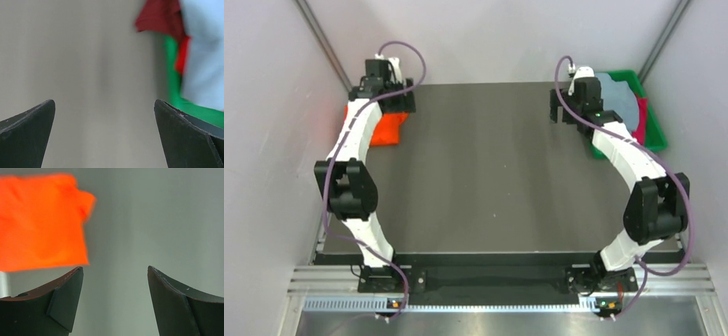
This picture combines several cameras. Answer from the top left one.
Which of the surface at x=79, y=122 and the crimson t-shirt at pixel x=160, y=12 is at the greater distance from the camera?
surface at x=79, y=122
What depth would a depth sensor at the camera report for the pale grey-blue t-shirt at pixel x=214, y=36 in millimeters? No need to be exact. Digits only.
212
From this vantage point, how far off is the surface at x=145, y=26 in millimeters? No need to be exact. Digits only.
293
